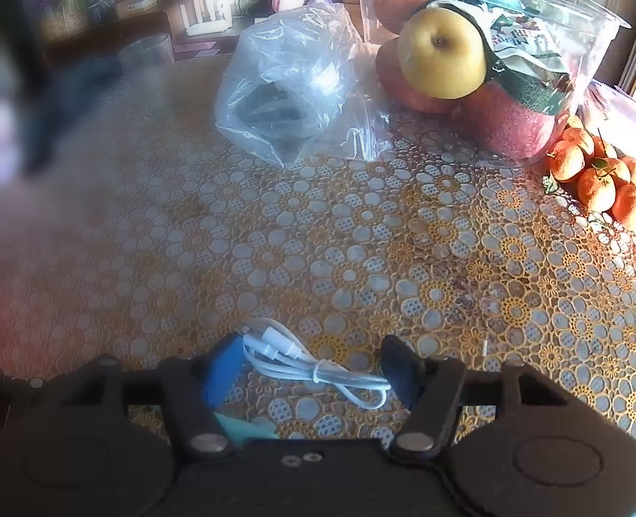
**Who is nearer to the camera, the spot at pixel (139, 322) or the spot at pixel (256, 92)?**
The spot at pixel (139, 322) is nearer.

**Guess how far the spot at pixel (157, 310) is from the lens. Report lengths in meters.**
Roughly 0.184 meters.

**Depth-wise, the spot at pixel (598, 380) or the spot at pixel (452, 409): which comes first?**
The spot at pixel (452, 409) sits closer.

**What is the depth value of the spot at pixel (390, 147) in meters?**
Approximately 0.256 meters.

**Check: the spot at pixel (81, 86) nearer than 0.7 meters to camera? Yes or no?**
yes

